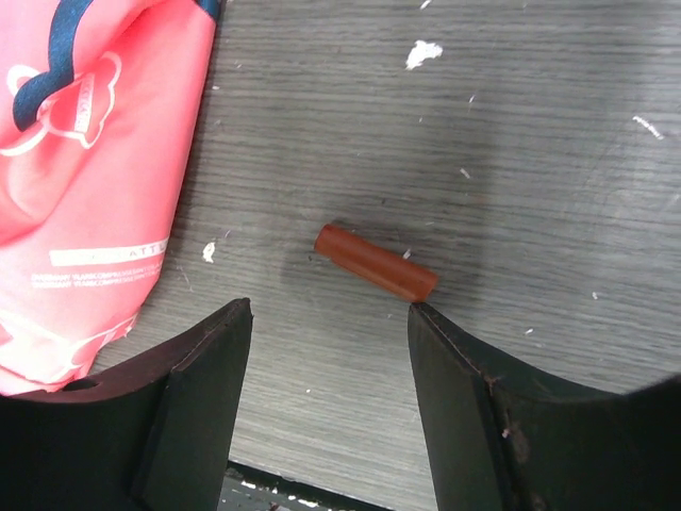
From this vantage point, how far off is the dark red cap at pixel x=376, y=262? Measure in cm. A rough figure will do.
The depth is 14 centimeters.
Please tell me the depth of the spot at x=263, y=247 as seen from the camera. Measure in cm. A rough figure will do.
16 centimeters from the camera.
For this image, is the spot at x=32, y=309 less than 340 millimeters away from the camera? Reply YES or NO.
YES
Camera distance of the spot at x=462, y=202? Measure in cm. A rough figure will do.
Roughly 13 centimeters.
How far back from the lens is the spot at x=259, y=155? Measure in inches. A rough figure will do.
It's 6 inches away.
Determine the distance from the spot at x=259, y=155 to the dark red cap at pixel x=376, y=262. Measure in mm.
56 millimeters
